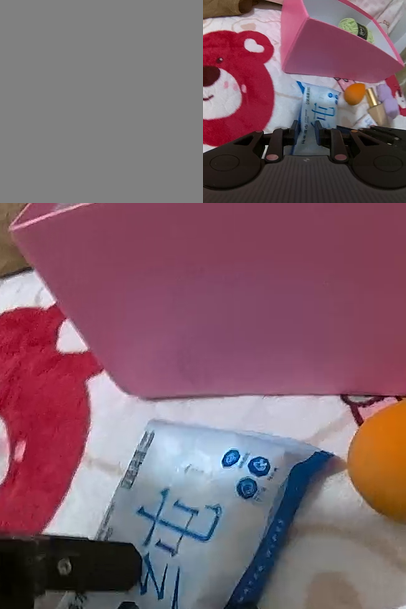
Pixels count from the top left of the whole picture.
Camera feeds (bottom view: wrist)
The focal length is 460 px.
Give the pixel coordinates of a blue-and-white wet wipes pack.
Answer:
[195,514]

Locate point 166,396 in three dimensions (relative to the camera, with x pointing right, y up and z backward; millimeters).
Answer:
(-17, 5, -223)

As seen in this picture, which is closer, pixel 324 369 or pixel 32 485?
pixel 324 369

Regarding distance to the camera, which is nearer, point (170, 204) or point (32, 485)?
point (170, 204)

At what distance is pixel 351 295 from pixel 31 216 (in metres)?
0.126

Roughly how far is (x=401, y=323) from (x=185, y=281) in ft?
0.258

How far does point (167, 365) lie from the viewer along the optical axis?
0.677 feet

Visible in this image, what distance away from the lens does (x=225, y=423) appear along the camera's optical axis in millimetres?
206

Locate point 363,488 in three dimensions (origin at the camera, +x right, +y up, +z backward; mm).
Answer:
(55, -27, -150)

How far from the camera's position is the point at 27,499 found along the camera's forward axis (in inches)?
8.34

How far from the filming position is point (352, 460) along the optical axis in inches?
6.06

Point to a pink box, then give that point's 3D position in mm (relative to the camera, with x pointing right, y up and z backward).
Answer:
[320,296], at (41, 40, -158)

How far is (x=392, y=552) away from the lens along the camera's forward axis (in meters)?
0.146

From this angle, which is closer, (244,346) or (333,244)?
(333,244)

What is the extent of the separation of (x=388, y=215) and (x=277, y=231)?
0.035 meters

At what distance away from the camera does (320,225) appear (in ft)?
0.443

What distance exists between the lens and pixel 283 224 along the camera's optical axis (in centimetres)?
13.8

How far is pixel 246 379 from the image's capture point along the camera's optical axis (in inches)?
8.00
